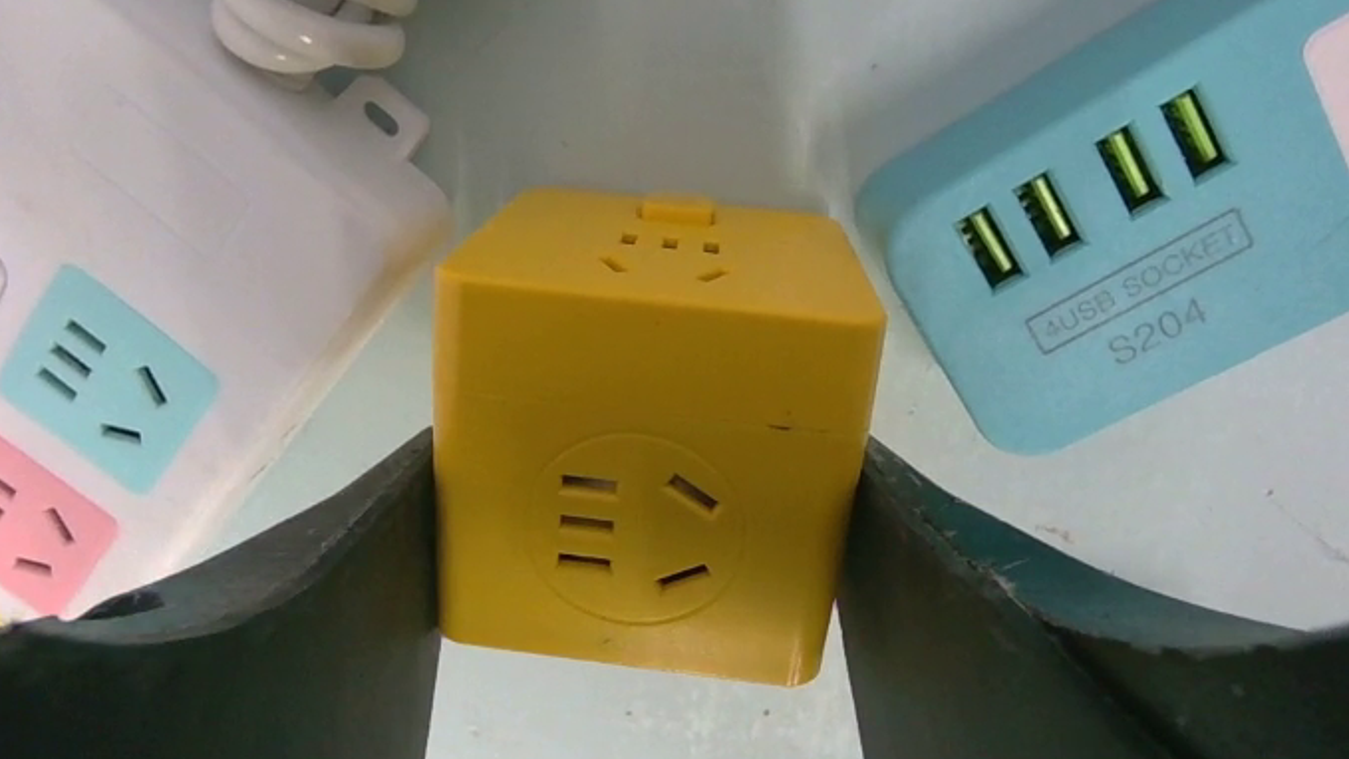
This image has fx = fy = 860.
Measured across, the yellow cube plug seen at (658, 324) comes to 5.8 cm.
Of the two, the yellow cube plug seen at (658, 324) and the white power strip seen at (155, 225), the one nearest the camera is the yellow cube plug.
